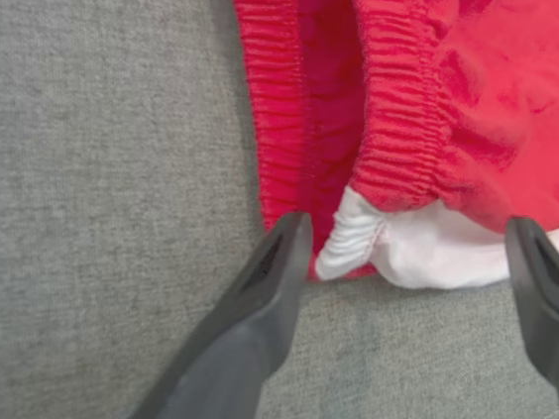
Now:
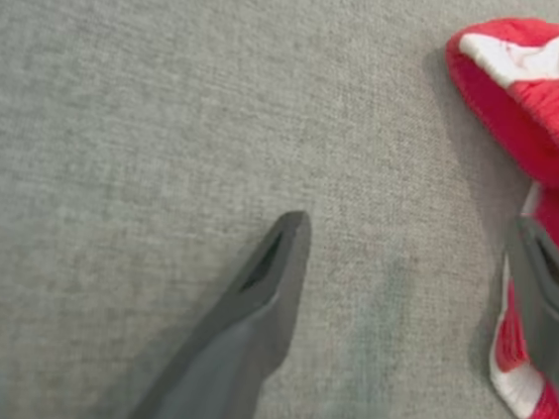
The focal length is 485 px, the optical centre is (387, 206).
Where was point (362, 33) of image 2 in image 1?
out of view
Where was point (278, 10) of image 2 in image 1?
out of view
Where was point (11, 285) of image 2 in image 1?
out of view
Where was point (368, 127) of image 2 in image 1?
out of view
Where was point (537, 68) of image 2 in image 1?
out of view
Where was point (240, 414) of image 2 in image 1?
on the gripper
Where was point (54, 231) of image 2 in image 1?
out of view
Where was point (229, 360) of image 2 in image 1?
on the gripper
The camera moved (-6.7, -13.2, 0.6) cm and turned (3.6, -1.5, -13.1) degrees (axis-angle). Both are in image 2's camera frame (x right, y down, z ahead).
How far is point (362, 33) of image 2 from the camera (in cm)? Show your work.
In image 1: out of view, so can't triangulate
Estimated depth ≈ 13.5 cm
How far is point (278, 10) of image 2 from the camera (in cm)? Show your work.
In image 1: out of view, so can't triangulate
Estimated depth ≈ 11.9 cm
